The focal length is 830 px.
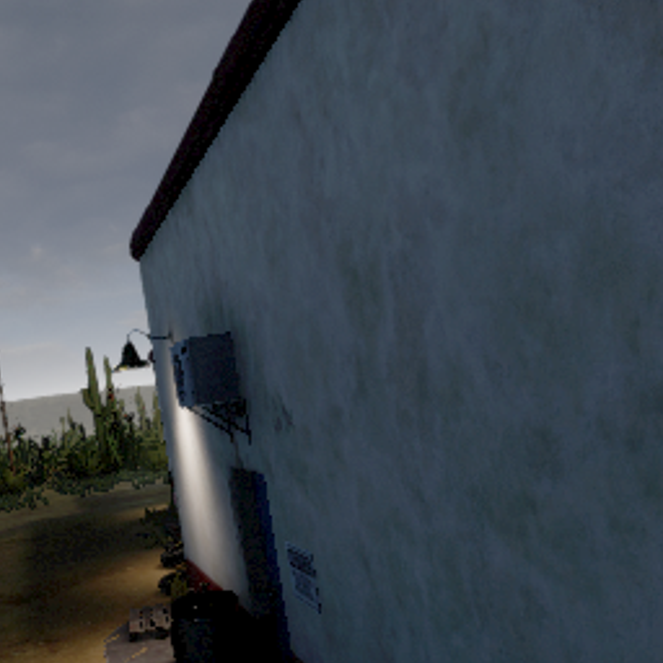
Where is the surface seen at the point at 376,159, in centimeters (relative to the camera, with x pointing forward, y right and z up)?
(392, 16, 75)

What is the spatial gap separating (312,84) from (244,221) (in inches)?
64.8

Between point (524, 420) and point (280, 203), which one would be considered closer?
point (524, 420)

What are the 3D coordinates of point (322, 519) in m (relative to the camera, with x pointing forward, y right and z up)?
(5.23, -0.08, -1.20)

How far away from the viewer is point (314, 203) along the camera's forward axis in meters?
4.69

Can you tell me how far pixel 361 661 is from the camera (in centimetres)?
489

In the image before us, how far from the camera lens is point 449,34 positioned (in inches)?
128

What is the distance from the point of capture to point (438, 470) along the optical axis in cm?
370

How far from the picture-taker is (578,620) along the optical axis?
290 cm

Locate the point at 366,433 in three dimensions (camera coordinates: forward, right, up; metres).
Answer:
(4.40, 0.15, -0.55)

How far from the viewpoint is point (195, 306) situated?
26.1 ft

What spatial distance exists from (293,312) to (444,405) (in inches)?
72.6

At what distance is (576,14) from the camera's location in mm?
2629

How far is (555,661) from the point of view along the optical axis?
10.0 feet

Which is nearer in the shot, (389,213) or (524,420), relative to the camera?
(524,420)

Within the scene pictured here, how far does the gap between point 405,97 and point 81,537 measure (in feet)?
58.5

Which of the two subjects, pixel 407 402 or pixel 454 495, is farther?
pixel 407 402

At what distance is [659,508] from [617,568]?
0.97 feet

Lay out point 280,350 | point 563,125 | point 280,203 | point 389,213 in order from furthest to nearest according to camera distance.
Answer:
1. point 280,350
2. point 280,203
3. point 389,213
4. point 563,125

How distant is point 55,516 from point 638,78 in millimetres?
26199

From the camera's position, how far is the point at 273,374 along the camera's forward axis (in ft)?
19.1

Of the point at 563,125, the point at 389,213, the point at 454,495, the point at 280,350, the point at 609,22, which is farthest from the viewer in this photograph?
the point at 280,350

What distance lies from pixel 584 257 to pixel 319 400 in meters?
2.52
